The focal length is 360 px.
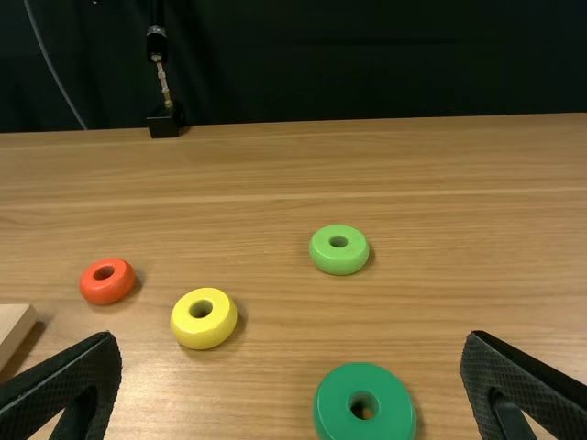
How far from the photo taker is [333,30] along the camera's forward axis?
58.4 centimetres

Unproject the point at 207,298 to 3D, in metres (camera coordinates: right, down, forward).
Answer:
(-0.061, 0.058, 0.271)

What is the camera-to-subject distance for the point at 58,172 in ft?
1.640

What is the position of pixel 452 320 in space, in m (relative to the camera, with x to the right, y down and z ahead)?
(0.124, 0.074, 0.266)

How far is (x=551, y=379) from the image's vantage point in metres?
0.065

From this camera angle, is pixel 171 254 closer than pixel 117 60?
Yes

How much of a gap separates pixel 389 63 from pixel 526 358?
62.2 cm

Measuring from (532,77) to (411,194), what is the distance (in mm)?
397

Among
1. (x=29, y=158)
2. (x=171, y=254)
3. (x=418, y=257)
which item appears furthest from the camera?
(x=29, y=158)

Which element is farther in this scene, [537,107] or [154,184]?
[537,107]

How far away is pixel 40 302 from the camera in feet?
1.001

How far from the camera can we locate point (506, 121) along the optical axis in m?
0.555

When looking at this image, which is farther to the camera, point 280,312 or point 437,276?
point 437,276

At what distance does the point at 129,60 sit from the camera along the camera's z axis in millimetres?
631

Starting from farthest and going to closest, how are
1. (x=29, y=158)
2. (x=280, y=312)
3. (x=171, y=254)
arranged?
1. (x=29, y=158)
2. (x=171, y=254)
3. (x=280, y=312)

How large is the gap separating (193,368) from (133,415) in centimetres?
4.5

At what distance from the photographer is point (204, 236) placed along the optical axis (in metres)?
0.365

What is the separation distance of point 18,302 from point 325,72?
1.792 ft

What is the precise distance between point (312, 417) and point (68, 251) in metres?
0.290

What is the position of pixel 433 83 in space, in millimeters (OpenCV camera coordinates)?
(254, -240, 616)

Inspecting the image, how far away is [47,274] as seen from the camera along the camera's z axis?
333mm

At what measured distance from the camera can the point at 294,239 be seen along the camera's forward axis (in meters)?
0.353

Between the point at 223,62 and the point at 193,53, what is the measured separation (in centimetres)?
5.5
